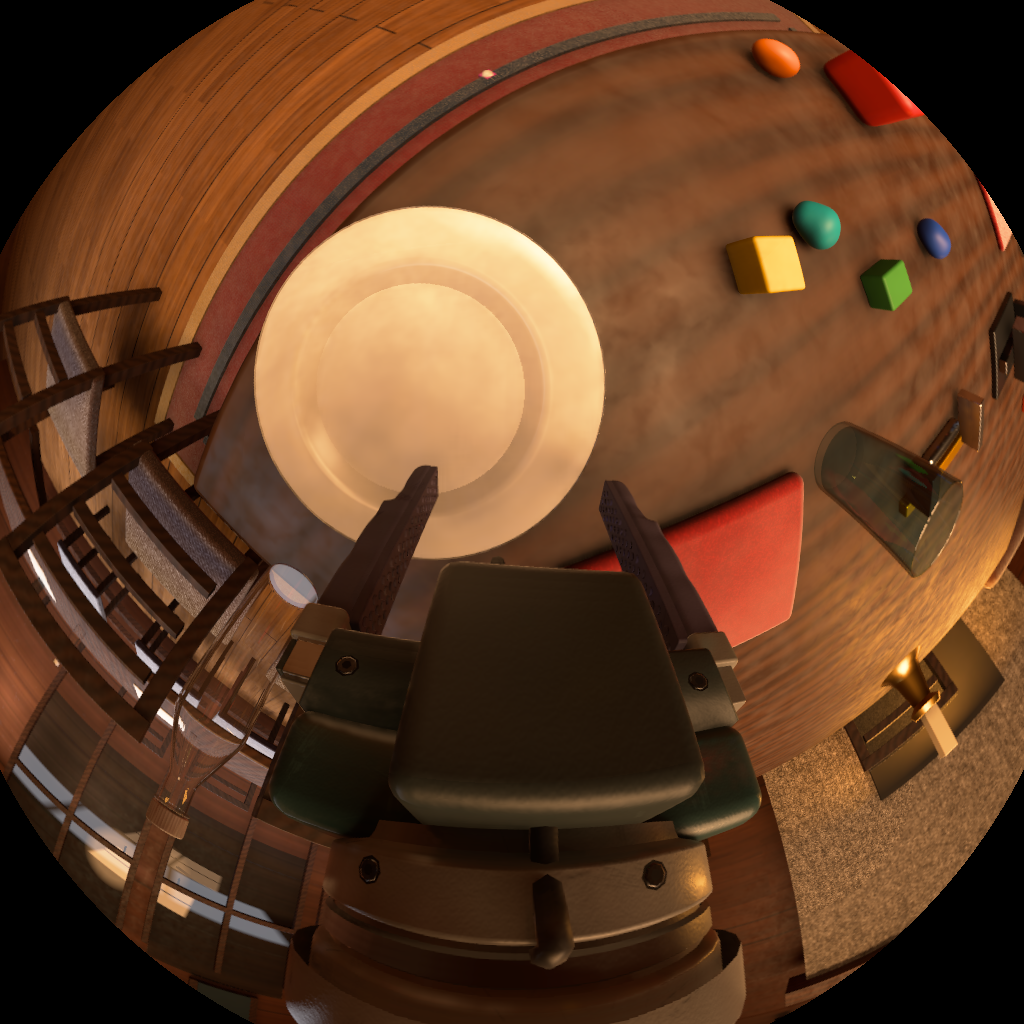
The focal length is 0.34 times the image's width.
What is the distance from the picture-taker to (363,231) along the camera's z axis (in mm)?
130

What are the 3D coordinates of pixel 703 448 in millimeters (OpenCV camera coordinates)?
(129, -43, 206)

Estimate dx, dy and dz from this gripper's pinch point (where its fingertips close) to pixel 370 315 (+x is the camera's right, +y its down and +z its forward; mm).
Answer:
(-86, -101, -3)

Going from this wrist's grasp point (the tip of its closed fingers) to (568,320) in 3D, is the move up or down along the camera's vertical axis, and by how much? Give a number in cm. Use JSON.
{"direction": "up", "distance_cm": 8.7}

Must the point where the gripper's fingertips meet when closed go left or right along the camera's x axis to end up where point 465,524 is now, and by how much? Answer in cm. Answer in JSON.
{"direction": "left", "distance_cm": 3.4}

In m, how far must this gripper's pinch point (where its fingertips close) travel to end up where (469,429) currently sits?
0.057

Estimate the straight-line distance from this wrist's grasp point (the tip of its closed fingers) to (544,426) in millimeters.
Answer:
44

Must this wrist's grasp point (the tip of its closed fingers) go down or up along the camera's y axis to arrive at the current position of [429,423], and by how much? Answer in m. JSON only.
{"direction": "up", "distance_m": 0.041}

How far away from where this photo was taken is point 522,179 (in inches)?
5.06

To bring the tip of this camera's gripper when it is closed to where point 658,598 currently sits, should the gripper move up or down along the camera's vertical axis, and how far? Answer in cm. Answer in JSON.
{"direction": "down", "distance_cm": 3.8}

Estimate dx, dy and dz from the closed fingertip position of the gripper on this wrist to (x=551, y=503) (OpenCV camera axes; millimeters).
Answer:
(20, 7, 41)

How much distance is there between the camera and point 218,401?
0.902 m

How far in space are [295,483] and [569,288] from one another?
21.0 centimetres

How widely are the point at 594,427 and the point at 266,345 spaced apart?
0.681 feet

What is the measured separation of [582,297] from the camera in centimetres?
14.9

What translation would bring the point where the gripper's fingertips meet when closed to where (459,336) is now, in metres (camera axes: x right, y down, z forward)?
(-0.033, -0.085, 0.005)

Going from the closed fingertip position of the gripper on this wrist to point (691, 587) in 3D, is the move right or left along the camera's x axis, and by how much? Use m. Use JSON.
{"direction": "right", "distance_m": 0.052}

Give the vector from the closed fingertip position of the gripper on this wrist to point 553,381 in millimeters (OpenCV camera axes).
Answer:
(18, -58, 7)

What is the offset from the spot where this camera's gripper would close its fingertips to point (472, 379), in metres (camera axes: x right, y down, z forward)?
(-0.027, -0.063, 0.017)

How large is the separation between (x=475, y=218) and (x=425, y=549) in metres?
0.204
